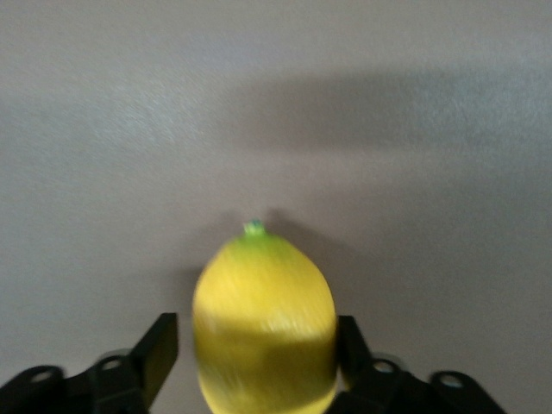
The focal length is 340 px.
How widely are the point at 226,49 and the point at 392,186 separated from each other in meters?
0.098

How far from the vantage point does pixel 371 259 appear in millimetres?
169

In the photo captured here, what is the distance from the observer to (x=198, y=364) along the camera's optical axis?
0.455ft

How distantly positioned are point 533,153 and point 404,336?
111 mm

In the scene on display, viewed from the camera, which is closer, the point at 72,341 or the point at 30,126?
the point at 30,126

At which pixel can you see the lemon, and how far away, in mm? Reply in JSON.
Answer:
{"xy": [263, 319], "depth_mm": 125}

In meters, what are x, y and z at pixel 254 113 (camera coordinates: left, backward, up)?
(0.011, -0.151, 0.044)

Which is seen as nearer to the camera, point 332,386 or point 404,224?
point 332,386

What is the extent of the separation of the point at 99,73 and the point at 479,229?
193 mm

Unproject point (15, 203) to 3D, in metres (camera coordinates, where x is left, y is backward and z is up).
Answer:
(0.131, -0.165, 0.003)

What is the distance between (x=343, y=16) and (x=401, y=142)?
6.0cm

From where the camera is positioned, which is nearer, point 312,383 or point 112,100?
point 312,383

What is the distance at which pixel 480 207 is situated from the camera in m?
0.161

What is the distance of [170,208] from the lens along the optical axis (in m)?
0.164

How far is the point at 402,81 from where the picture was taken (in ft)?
0.479

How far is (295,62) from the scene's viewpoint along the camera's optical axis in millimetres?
145

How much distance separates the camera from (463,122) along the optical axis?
15.0 centimetres

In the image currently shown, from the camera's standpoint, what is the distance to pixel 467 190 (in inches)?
6.24
